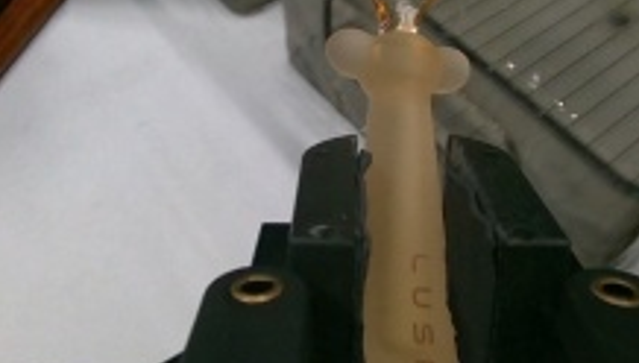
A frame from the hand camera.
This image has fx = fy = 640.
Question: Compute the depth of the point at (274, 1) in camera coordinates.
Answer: 0.285 meters

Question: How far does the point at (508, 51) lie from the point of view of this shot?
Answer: 0.263 meters

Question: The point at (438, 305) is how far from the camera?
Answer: 0.082 meters

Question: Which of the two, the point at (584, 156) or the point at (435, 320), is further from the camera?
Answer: The point at (584, 156)

